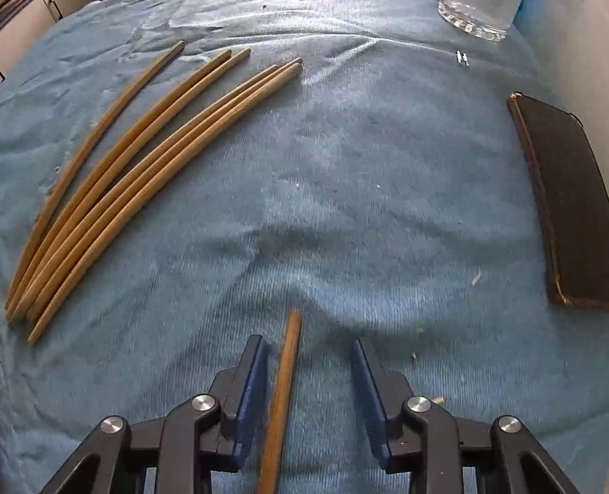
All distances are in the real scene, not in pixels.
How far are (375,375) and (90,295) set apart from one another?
0.468 feet

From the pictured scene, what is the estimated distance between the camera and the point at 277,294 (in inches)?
5.25

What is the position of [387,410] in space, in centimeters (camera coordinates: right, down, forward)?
(2.2, 4.3, 7.2)

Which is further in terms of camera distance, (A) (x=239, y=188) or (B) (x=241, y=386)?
(A) (x=239, y=188)

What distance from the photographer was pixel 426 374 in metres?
0.119

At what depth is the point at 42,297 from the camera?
0.416 feet

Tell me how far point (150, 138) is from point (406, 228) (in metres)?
0.156

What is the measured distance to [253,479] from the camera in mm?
103

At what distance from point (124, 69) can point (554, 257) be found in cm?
34.0

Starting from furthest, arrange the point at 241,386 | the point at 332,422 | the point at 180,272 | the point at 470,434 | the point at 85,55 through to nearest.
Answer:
the point at 85,55, the point at 180,272, the point at 332,422, the point at 241,386, the point at 470,434

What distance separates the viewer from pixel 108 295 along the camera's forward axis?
0.133 meters

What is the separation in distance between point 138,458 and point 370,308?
10.6 centimetres

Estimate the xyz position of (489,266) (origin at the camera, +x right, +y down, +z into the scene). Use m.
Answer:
(0.093, 0.009, 0.137)

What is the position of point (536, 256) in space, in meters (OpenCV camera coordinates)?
(0.130, 0.003, 0.138)

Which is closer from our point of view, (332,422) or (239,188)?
(332,422)

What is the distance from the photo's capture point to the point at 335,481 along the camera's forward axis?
10.3 centimetres

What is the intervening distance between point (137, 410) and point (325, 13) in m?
0.318

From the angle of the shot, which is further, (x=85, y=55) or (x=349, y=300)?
(x=85, y=55)

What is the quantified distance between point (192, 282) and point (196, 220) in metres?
0.032

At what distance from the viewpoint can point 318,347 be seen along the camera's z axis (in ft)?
0.410

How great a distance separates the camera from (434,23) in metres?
0.221

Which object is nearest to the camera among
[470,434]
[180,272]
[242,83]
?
[470,434]

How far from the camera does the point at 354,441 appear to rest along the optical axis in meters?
0.110
